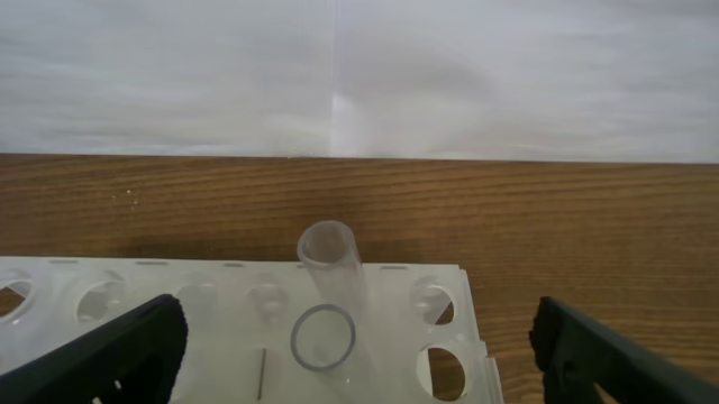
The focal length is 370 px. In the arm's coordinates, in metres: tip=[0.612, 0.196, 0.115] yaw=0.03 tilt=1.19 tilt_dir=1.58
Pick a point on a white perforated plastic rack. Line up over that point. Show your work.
White perforated plastic rack: at (285, 347)
Where the gripper would land: (352, 358)
Error right in the image ≈ -0.023 m
Error up in the image ≈ 0.003 m
Image right, in the arm's axes = (cos(yaw), sin(yaw)) = (cos(0.03), sin(0.03)) = (1.000, 0.030)
Image up, in the arm's axes = (-sin(yaw), cos(yaw)) = (-0.030, 1.000)
Move = error right × image right + error up × image up = -0.023 × (1.000, 0.030) + 0.003 × (-0.030, 1.000) = (-0.023, 0.002) m
New position = tip + move = (0.612, 0.196) + (-0.023, 0.002) = (0.589, 0.198) m
Length of the move = √((-0.023)² + 0.002²) = 0.023 m
Lined up to begin with (within 0.02 m)? 0.023 ≥ 0.02, so no
